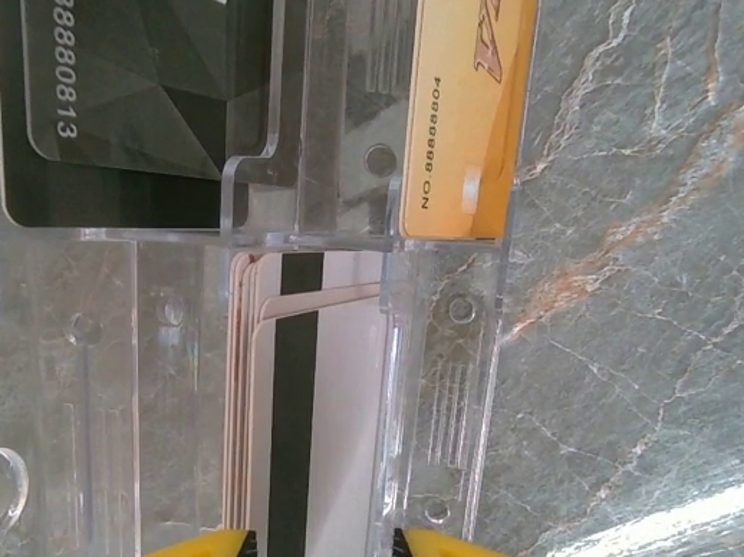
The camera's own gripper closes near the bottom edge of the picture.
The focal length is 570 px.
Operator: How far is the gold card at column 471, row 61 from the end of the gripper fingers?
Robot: 0.100 metres
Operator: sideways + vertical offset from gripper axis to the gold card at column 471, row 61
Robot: right by 0.030 metres, up by 0.074 metres
